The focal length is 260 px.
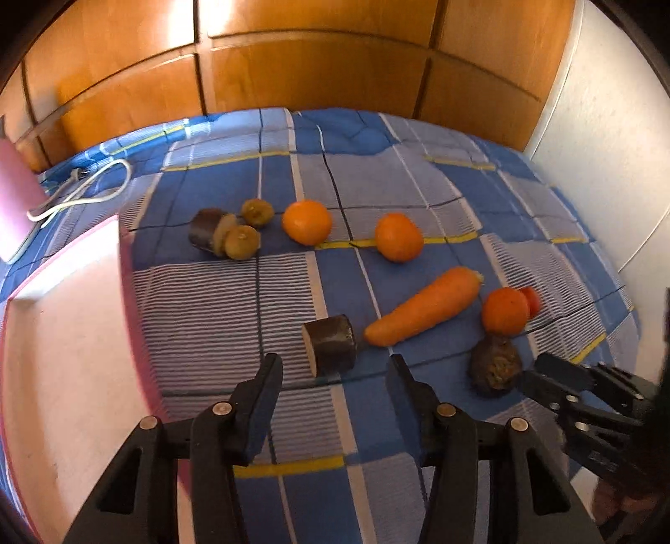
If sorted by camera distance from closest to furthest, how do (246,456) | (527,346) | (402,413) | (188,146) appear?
1. (246,456)
2. (402,413)
3. (527,346)
4. (188,146)

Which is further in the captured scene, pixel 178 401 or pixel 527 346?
pixel 527 346

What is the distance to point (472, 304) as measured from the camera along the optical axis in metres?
0.185

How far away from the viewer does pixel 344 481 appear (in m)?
0.111

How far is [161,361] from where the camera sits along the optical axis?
0.137 meters

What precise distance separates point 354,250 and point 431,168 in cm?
16.5

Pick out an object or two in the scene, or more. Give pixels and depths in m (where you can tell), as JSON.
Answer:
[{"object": "carrot", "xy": [423, 307], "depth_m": 0.156}, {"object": "tray", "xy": [63, 355]}, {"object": "bedcover", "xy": [418, 175], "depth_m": 0.268}]

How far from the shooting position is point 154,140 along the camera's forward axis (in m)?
0.302

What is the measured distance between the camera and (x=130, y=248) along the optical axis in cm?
18.1

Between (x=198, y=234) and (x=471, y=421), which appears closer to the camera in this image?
(x=471, y=421)

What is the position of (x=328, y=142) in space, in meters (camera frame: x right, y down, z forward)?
(-0.005, -0.194, 0.295)

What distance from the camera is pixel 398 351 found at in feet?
0.519

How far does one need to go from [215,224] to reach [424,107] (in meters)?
0.464

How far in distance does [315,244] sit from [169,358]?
0.136 metres

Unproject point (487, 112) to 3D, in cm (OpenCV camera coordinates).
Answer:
(34.7, -40.1, 39.1)

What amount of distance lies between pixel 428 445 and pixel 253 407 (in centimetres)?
5.6

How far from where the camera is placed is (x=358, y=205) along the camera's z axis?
0.788 feet

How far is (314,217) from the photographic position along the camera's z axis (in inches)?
7.42
